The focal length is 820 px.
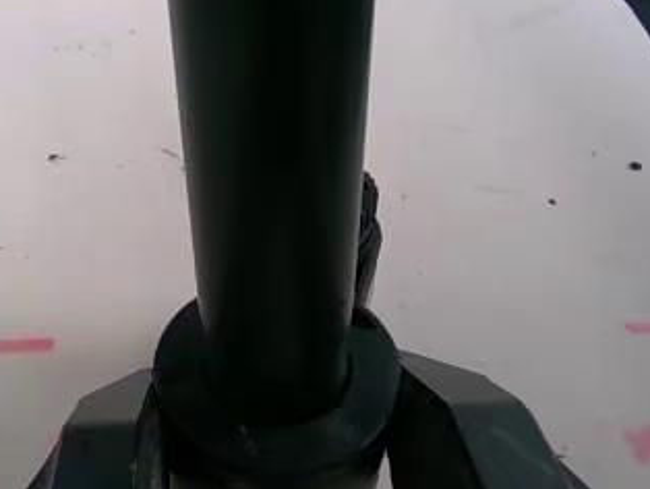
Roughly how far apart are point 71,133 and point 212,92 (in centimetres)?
9.4

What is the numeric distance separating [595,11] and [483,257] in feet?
0.305

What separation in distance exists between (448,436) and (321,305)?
0.054ft

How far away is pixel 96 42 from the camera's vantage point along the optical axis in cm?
17.1

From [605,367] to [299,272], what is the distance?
0.071 m

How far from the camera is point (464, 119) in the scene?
0.548ft

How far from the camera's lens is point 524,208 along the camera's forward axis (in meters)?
0.151

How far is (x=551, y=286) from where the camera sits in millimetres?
138

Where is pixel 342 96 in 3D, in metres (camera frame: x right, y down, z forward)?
(0.001, -0.011, 0.066)

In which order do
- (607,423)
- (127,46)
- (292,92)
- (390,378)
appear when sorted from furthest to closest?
(127,46), (607,423), (390,378), (292,92)

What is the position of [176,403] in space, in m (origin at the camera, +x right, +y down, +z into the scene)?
(-0.015, 0.016, 0.082)

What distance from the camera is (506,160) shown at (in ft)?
0.523

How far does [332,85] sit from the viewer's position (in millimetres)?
65

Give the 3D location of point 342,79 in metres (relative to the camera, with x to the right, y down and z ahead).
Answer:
(0.001, -0.013, 0.065)

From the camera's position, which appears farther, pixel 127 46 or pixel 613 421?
pixel 127 46

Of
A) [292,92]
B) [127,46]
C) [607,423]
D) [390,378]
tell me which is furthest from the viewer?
[127,46]

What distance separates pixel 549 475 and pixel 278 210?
0.031 meters

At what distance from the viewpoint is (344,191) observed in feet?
0.231

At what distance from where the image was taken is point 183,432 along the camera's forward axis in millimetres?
80

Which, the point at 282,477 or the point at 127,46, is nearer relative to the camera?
the point at 282,477

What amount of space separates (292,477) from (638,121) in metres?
0.124

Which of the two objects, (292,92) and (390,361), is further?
(390,361)

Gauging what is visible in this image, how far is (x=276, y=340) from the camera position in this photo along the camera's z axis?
0.076 metres
